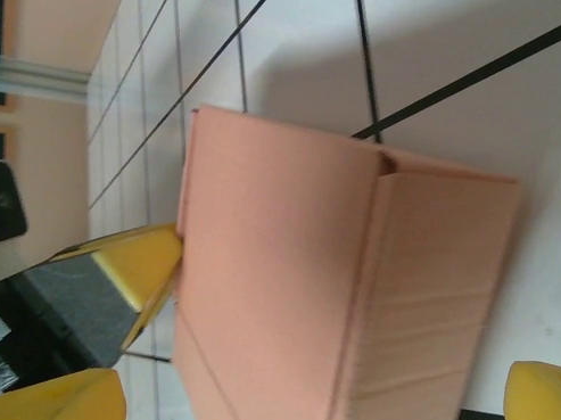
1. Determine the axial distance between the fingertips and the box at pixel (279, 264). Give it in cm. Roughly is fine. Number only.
4
